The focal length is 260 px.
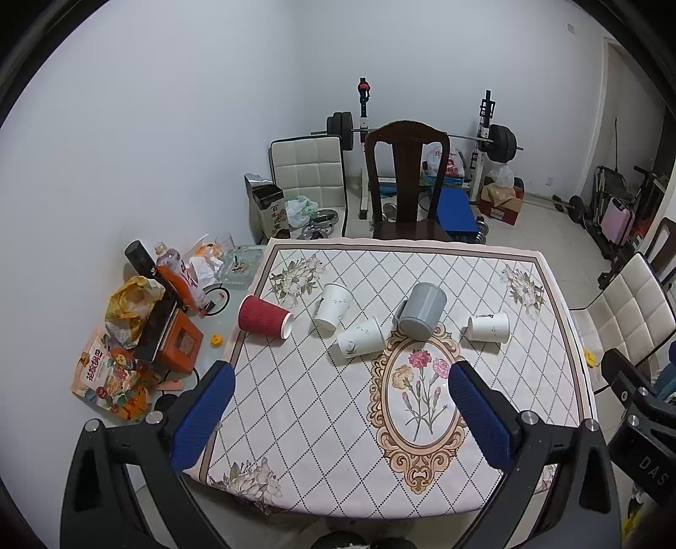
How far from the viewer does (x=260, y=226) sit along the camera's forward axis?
1284 mm

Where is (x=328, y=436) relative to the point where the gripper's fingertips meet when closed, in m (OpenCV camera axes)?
(-0.023, 0.247, 0.300)

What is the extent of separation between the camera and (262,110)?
3.587 feet

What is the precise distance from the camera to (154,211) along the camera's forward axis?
57.5cm

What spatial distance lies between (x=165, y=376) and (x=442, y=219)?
67.82 inches

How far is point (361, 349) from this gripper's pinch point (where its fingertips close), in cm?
38.2

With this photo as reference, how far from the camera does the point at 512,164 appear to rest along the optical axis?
1949 millimetres

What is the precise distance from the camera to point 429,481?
1.152 feet

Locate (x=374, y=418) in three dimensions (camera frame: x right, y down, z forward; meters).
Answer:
(0.066, 0.249, 0.447)

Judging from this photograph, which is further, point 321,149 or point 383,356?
point 321,149

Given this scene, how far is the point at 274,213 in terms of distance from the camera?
114.0 centimetres

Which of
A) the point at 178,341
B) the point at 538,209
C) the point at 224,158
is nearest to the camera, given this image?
the point at 178,341

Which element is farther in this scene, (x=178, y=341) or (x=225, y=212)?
(x=225, y=212)

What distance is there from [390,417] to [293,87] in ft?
6.630

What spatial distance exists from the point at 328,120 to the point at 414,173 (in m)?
0.955

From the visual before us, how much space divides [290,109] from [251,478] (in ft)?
6.361

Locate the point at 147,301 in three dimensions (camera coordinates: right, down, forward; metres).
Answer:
(-0.463, 0.035, 0.499)

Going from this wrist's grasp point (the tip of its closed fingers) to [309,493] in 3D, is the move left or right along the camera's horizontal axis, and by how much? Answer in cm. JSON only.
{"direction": "left", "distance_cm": 5.5}

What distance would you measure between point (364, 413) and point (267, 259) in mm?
512

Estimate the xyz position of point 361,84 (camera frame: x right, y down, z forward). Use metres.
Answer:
(0.152, -1.483, 1.468)

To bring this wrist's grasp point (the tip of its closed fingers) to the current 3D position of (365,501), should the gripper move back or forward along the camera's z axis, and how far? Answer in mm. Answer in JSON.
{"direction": "forward", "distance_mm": 210}

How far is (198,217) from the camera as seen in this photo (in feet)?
2.574

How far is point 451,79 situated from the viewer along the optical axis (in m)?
1.471

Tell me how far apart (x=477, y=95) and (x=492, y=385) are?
2.289 metres

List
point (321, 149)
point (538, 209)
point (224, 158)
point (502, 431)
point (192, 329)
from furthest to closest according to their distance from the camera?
point (538, 209) > point (321, 149) > point (224, 158) > point (192, 329) > point (502, 431)

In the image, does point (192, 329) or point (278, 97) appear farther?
point (278, 97)

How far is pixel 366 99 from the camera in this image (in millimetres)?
1585
